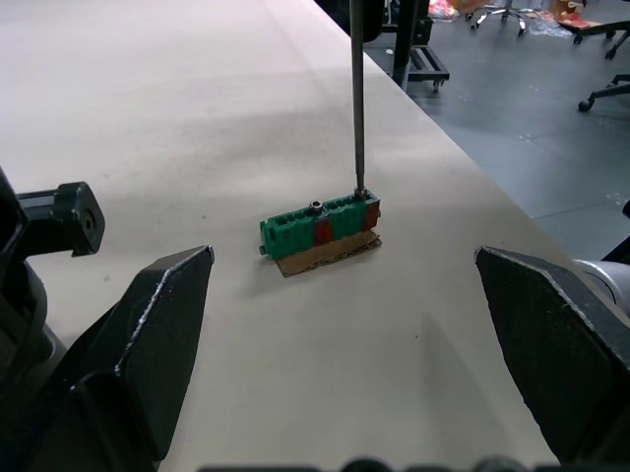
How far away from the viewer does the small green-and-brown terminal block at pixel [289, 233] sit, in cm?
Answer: 14.1 centimeters.
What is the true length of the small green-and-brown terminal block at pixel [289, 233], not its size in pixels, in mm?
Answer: I'd guess 48 millimeters.
